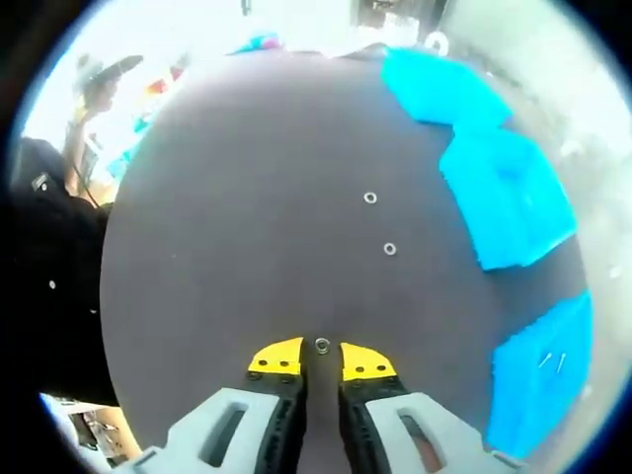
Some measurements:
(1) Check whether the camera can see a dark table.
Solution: Yes
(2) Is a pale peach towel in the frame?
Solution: No
